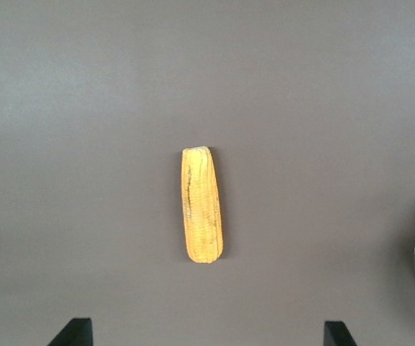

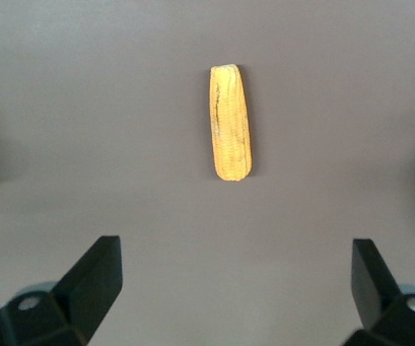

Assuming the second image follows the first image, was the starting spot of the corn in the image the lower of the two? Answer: Yes
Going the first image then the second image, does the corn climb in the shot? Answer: Yes
